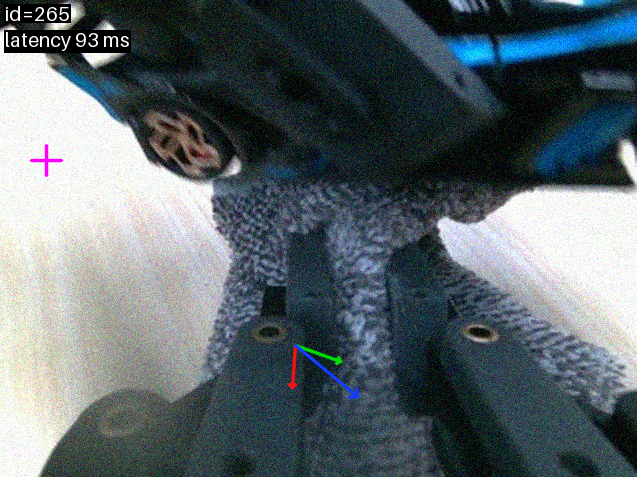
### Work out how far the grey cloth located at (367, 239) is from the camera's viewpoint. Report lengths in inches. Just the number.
3.5

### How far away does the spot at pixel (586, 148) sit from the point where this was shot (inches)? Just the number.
2.5

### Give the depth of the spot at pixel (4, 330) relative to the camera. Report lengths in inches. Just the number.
7.1

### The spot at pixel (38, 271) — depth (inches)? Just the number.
7.7

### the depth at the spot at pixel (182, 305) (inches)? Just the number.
6.9

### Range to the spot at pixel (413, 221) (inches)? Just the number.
3.6

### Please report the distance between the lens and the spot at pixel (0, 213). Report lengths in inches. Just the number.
8.8

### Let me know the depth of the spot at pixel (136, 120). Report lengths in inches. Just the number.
3.4

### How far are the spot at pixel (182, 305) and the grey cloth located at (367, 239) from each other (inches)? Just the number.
4.4

